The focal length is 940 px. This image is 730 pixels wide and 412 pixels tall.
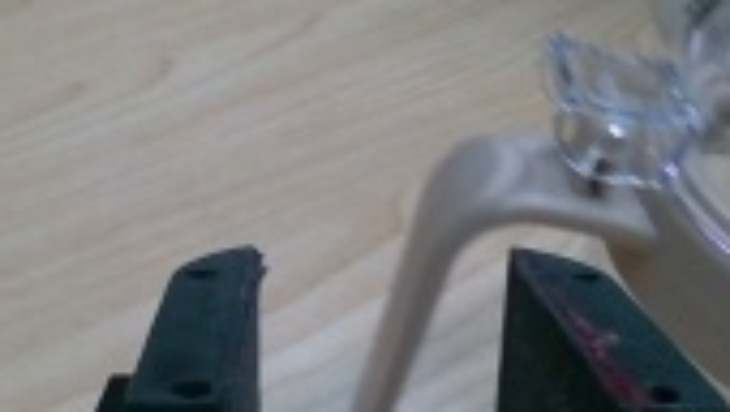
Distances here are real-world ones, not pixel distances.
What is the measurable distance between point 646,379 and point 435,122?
232mm

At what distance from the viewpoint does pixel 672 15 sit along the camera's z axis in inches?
14.62

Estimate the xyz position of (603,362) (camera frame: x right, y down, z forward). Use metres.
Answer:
(0.021, 0.014, 0.082)

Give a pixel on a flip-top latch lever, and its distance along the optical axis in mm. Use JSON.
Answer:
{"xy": [435, 285], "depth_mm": 142}

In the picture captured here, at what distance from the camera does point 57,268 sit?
0.228 m

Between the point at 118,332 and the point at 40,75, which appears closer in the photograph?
the point at 118,332

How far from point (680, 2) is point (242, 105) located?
6.89 inches

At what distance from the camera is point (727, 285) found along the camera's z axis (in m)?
0.117

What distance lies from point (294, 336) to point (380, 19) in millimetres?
169

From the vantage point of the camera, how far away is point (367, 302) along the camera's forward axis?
0.236 m

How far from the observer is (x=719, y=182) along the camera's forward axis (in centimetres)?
12.9

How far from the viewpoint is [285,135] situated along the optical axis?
0.947 ft

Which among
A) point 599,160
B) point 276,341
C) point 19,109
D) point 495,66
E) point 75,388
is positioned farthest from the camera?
point 495,66

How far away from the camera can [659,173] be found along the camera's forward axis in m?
0.128

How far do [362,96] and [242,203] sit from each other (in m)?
0.071

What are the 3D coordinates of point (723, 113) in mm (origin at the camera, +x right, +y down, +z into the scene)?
(54, -14, 147)

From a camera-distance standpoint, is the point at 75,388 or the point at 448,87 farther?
the point at 448,87

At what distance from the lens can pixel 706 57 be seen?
159 millimetres
